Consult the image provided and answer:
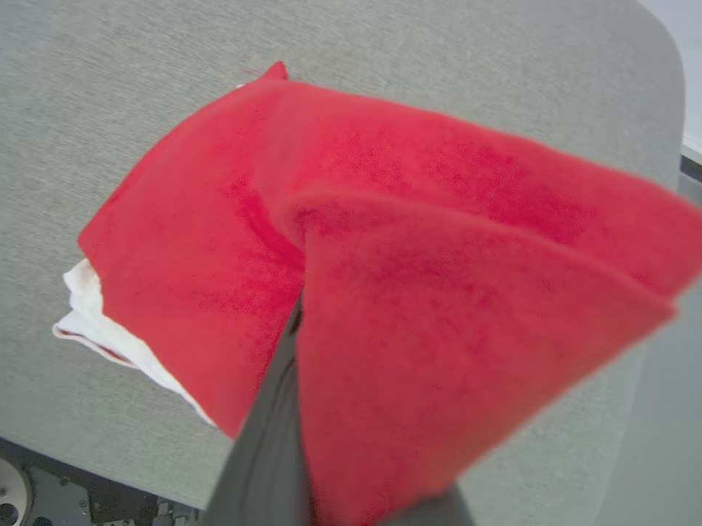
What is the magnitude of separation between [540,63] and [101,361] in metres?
0.37

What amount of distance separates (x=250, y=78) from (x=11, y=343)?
221 mm

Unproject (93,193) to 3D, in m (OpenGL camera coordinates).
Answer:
(-0.156, 0.042, -0.204)

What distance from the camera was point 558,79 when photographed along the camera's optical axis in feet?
0.92

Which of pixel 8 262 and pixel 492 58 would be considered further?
pixel 492 58

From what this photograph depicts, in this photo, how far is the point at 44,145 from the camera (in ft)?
0.66

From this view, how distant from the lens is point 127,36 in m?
0.21

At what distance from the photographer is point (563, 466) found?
0.28 meters

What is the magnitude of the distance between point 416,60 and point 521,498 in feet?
1.07

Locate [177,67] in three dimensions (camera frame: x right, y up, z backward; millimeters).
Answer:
(-111, 125, -218)

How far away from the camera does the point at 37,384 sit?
20.1 cm

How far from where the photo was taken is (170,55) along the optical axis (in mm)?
217

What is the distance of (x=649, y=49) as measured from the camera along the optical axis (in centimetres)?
31.4

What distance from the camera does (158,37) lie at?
217mm

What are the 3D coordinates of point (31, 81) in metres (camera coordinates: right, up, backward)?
(-0.197, 0.112, -0.200)

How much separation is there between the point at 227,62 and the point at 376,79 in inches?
3.91

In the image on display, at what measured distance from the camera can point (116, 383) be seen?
206 millimetres

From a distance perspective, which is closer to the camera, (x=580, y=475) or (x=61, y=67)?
(x=61, y=67)

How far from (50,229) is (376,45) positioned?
243 mm

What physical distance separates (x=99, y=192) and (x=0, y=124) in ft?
0.24

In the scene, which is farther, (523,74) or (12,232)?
(523,74)
